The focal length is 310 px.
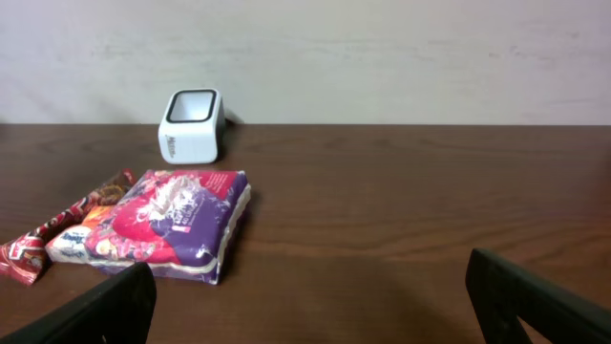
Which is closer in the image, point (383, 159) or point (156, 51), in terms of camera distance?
point (383, 159)

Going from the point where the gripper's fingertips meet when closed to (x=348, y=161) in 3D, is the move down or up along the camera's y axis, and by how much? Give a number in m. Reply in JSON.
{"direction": "up", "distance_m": 0.050}

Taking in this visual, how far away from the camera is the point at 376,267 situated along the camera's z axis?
0.308 metres

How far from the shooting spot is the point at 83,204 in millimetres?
351

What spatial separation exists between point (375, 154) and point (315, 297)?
0.934 feet

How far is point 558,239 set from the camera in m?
0.332

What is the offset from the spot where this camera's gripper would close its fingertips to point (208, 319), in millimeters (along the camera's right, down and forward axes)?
(-81, 93, 170)

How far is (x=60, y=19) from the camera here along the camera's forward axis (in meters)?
0.550

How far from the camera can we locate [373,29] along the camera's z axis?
51.8 cm

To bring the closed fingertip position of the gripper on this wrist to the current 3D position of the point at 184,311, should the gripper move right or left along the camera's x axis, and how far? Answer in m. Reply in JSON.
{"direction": "left", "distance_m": 0.104}

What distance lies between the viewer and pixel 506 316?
0.264ft

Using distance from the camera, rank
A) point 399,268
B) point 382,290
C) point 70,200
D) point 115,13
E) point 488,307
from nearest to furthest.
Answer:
1. point 488,307
2. point 382,290
3. point 399,268
4. point 70,200
5. point 115,13

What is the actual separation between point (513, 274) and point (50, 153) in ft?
2.226

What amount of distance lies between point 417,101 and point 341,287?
1.351 ft

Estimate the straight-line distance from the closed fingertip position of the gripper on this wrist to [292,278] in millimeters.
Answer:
215

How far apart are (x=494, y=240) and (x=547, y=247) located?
5.2cm

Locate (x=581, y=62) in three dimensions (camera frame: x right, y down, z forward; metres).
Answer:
(0.472, -0.183, 0.520)

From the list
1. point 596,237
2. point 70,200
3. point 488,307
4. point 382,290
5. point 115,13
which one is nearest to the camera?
point 488,307

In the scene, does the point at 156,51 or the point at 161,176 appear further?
the point at 156,51

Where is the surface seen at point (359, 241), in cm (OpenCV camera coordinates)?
(6.2, 7.7, 33.8)

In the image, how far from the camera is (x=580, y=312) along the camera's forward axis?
58 millimetres

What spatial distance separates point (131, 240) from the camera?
273 mm

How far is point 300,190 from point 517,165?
332mm

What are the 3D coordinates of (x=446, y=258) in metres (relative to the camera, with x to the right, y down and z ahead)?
(0.146, 0.089, 0.314)

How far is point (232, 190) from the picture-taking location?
0.334 metres

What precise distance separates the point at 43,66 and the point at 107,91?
0.408 ft

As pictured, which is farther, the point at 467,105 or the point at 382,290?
the point at 467,105
